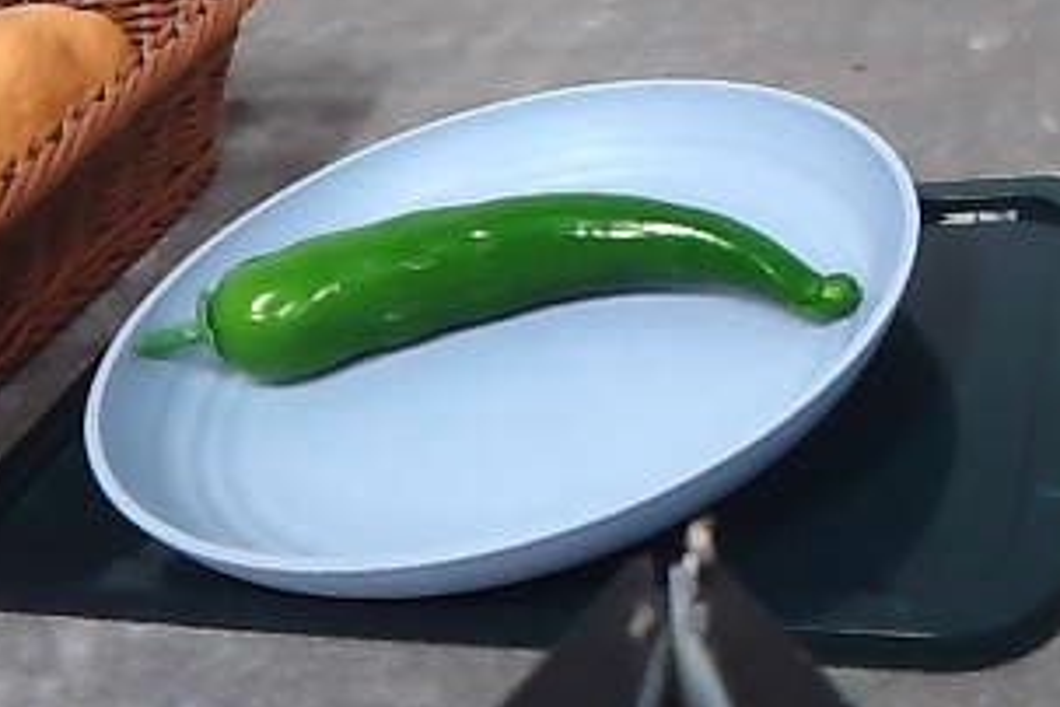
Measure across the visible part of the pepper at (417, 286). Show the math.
Physical size ≈ 14.5 cm
Edges: (197, 311), (781, 246)
Size in pixels = sqrt((781 - 197)^2 + (311 - 246)^2) = 588 px
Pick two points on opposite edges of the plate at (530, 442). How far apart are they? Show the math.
Physical size ≈ 19.1 cm
Edges: (98, 478), (915, 206)
Size in pixels = sqrt((915 - 98)^2 + (478 - 206)^2) = 861 px
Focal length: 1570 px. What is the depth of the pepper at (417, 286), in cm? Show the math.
Distance = focal length * physical size / size in pixels = 1570 * 14.5 / 588 = 38.7 cm
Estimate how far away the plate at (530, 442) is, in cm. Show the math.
Distance = focal length * physical size / size in pixels = 1570 * 19.1 / 861 = 34.8 cm
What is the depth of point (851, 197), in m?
0.39
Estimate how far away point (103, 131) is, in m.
0.44
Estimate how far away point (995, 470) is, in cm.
32.1
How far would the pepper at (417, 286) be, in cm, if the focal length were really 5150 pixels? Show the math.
Distance = focal length * physical size / size in pixels = 5150 * 14.5 / 588 = 127.0 cm
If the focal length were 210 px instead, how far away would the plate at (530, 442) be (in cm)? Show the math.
Distance = focal length * physical size / size in pixels = 210 * 19.1 / 861 = 4.7 cm
